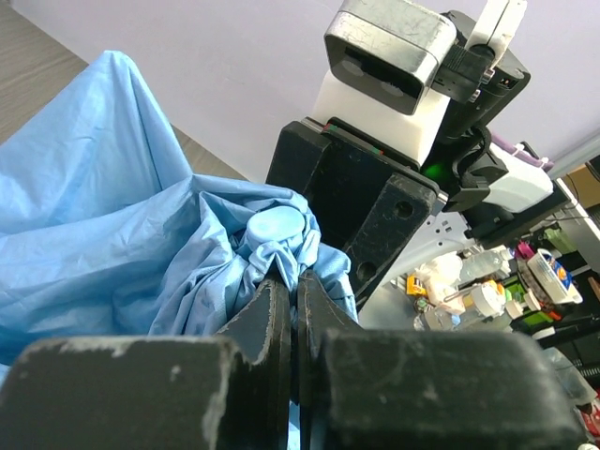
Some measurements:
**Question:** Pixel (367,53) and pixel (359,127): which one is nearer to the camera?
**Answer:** pixel (367,53)

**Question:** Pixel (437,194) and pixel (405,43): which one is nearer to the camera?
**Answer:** pixel (405,43)

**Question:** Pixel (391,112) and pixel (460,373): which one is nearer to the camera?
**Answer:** pixel (460,373)

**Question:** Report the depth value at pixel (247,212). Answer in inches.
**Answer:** about 5.6 in

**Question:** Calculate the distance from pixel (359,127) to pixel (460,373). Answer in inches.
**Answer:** about 5.9 in

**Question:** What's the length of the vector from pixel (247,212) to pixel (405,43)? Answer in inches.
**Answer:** about 3.2 in

